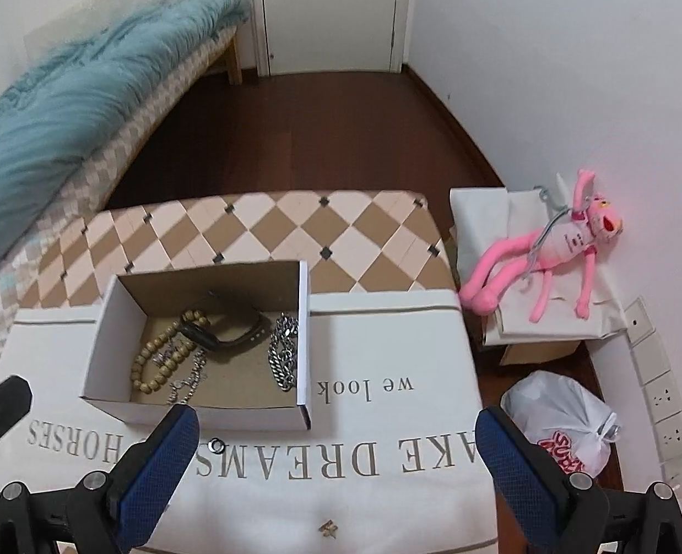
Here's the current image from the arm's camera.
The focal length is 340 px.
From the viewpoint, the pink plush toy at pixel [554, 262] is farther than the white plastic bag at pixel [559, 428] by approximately 0.16 m.
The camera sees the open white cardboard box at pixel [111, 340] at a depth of 0.24 m.
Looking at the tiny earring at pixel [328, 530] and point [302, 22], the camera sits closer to the tiny earring at pixel [328, 530].
